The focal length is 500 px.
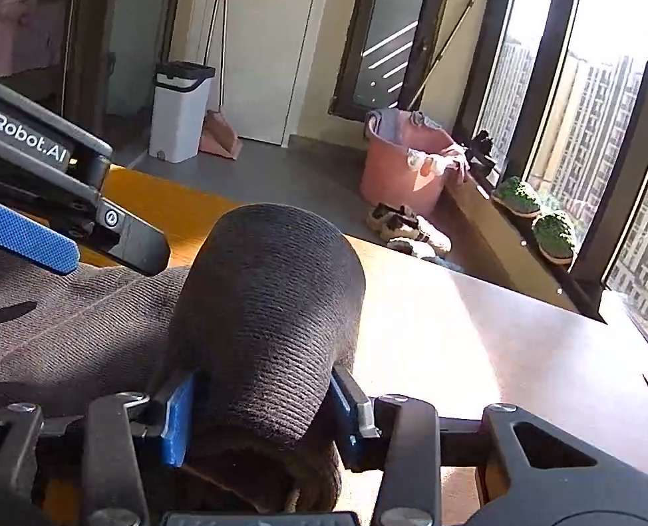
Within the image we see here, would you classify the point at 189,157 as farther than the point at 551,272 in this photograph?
Yes

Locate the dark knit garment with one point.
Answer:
[42,333]

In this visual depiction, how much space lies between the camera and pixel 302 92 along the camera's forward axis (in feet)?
8.128

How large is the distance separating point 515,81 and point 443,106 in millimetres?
533

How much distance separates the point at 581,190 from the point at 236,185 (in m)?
1.321

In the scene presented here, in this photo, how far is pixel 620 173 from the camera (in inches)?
46.43

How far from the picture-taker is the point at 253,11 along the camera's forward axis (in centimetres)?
225.4

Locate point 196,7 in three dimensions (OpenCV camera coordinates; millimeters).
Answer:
(-608, -1289, 2222)

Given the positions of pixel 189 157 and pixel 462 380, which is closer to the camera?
pixel 462 380

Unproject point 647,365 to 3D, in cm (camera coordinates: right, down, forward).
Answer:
(76.3, 23.3, 97.4)

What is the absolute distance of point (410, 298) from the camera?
14.52 inches

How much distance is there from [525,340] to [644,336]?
0.994 m

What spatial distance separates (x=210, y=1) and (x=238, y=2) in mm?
141

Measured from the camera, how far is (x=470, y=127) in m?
2.456

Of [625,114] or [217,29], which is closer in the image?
[625,114]

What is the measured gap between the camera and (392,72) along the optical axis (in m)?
2.468

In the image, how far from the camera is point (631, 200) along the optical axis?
1180 millimetres

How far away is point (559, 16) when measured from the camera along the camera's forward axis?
1610mm
